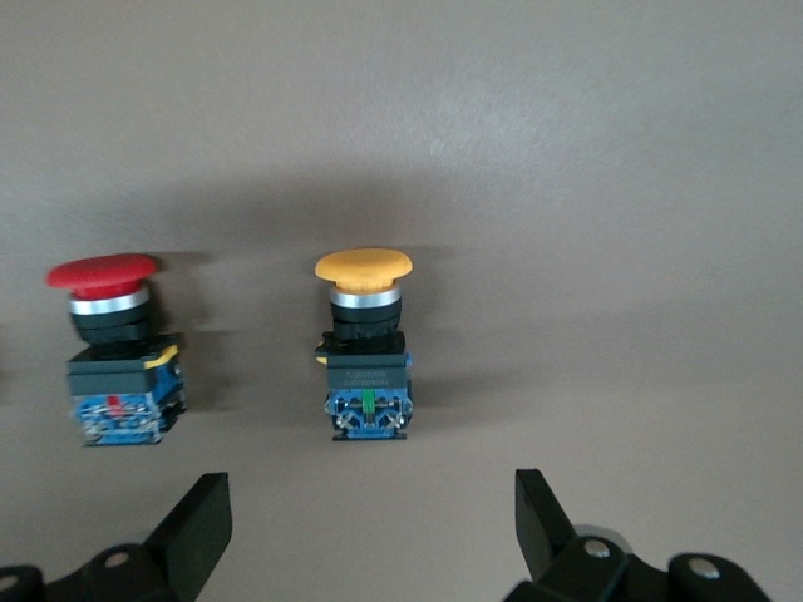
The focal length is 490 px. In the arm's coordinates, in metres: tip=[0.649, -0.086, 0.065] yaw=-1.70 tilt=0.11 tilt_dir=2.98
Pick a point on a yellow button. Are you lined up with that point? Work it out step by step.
Yellow button: pixel (358, 270)
Where the gripper would land: (378, 418)
Gap right in the image: about -0.006 m
Gap up in the image: about 0.064 m
Image right, in the arm's axes = (cos(yaw), sin(yaw)) = (cos(-1.70), sin(-1.70)) = (-0.129, -0.992)
Image up, in the arm's axes = (-sin(yaw), cos(yaw)) = (0.992, -0.129)
Move = gap right * image right + gap up * image up = -0.006 * (-0.129, -0.992) + 0.064 * (0.992, -0.129) = (0.064, -0.002) m
Target = tip + move = (0.649, -0.086) + (0.064, -0.002) = (0.713, -0.088) m
Distance to move = sqrt(0.064^2 + (-0.002)^2) = 0.064 m
Lined up (within 0.02 m)? 0.064 >= 0.02, so no
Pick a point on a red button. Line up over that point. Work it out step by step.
Red button: pixel (107, 276)
Where the gripper would land: (378, 418)
Gap right in the image: about -0.107 m
Gap up in the image: about 0.063 m
Image right, in the arm's axes = (cos(yaw), sin(yaw)) = (cos(-1.70), sin(-1.70)) = (-0.129, -0.992)
Image up, in the arm's axes = (-sin(yaw), cos(yaw)) = (0.992, -0.129)
Move = gap right * image right + gap up * image up = -0.107 * (-0.129, -0.992) + 0.063 * (0.992, -0.129) = (0.076, 0.098) m
Target = tip + move = (0.649, -0.086) + (0.076, 0.098) = (0.725, 0.012) m
Distance to move = sqrt(0.076^2 + 0.098^2) = 0.124 m
Lined up before moving (within 0.02 m)? 0.124 >= 0.02, so no
